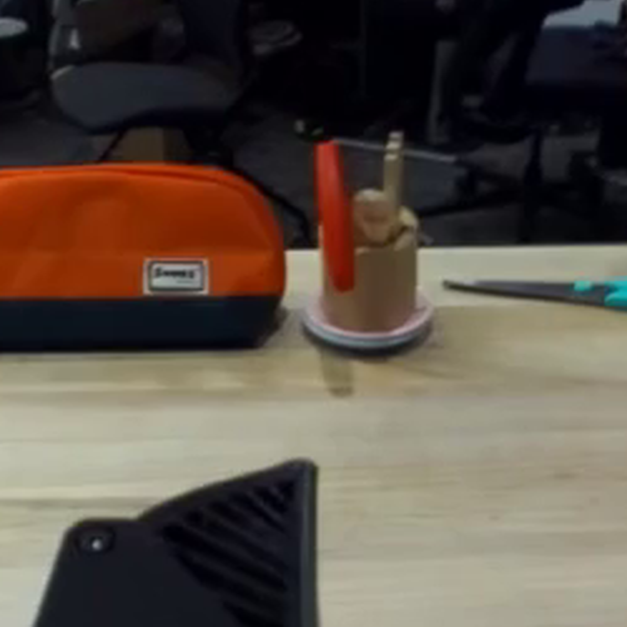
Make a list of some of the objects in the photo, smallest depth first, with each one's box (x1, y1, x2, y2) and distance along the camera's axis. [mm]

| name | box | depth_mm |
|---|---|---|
| wooden cup | [324, 191, 419, 334] | 541 |
| white coaster | [301, 291, 434, 356] | 556 |

